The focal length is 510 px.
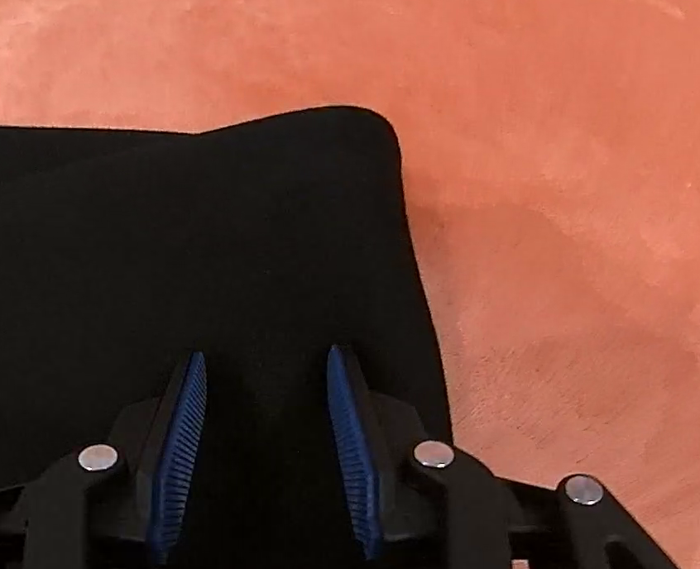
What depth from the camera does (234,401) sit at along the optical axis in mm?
128

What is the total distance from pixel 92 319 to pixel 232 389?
0.152 ft

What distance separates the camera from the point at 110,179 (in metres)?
0.148

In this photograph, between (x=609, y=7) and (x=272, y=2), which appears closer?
(x=272, y=2)

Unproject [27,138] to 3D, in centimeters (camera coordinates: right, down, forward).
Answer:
(-12.1, -5.4, 15.7)

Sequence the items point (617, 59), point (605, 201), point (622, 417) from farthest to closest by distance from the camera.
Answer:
1. point (617, 59)
2. point (605, 201)
3. point (622, 417)

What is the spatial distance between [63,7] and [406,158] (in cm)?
19.4

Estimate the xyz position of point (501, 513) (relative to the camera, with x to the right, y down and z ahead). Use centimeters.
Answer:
(2.4, 3.5, 7.0)

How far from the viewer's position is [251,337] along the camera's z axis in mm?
134

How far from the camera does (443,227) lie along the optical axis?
17.3cm

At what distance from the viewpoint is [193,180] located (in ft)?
0.491

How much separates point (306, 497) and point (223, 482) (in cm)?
2.2

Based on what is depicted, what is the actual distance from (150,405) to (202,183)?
8.0 cm

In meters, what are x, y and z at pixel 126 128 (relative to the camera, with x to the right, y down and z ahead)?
(-0.086, -0.060, 0.175)

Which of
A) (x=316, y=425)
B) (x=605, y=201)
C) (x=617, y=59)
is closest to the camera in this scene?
(x=316, y=425)

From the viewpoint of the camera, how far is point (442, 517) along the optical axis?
72 millimetres

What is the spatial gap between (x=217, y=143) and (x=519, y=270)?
112mm

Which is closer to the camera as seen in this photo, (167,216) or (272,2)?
(167,216)

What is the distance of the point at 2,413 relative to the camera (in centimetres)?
12.0

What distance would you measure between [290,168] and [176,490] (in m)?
0.104

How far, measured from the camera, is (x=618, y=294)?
0.563 ft

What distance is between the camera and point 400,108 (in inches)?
7.50

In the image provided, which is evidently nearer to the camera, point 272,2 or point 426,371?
point 426,371
